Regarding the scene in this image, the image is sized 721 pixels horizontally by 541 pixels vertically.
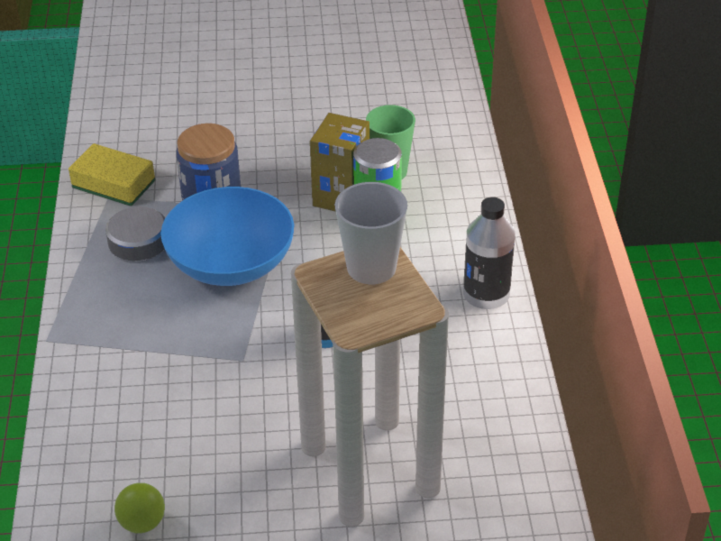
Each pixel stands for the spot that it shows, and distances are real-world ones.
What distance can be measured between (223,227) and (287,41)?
1.625 feet

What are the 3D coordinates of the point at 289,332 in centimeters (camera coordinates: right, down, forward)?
(-9.3, 8.1, 180.8)

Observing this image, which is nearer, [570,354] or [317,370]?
[317,370]

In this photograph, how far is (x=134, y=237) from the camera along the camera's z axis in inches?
74.60

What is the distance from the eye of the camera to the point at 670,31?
260.7 centimetres

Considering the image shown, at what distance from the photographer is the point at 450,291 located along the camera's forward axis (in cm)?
186.2

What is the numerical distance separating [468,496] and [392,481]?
0.091 m

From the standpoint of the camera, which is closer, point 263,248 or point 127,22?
point 263,248

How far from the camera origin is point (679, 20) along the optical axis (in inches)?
102.05

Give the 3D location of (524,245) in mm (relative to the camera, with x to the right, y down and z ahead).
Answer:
(281, -42, 2353)

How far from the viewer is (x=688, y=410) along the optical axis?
2633 millimetres

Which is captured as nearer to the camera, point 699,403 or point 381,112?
point 381,112

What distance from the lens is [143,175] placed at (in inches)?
78.86

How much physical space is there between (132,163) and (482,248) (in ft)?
1.847

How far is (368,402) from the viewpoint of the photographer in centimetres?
171.6

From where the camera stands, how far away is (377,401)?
5.434ft

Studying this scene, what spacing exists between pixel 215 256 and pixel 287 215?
0.115 metres
